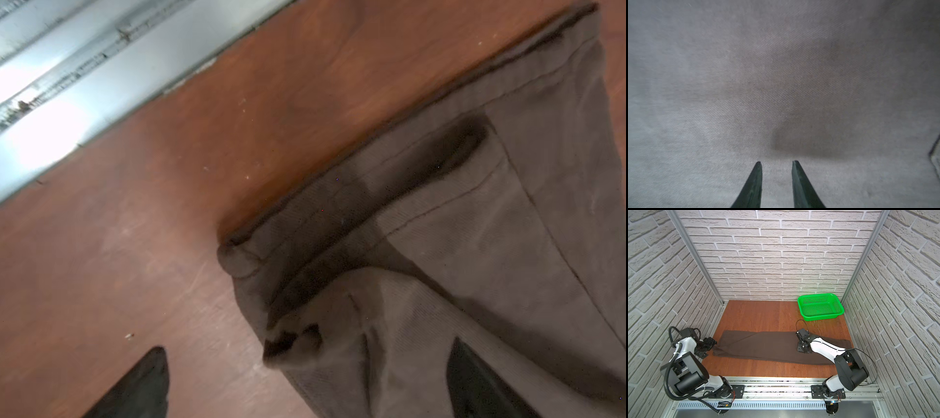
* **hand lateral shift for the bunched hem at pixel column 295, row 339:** Left: 6 mm
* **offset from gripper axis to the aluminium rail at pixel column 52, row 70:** Left: 99 mm; up: 63 mm
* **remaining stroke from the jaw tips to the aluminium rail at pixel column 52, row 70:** 71 mm
